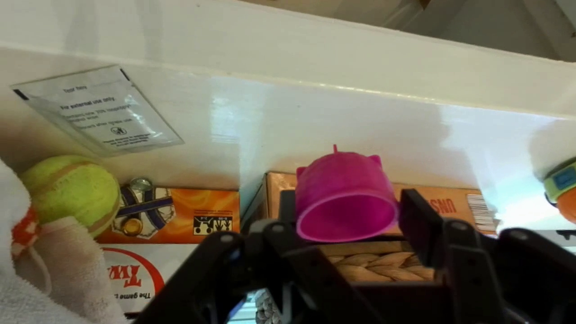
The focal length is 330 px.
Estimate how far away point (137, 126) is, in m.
0.217
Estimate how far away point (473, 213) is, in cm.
35.0
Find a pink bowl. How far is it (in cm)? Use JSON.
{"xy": [344, 173], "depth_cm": 15.6}
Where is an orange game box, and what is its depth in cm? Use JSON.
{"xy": [179, 216], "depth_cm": 28.8}
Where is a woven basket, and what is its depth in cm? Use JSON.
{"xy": [382, 265], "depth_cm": 27.9}
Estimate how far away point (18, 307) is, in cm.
15.3
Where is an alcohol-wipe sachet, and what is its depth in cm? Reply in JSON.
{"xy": [104, 112], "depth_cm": 20.3}
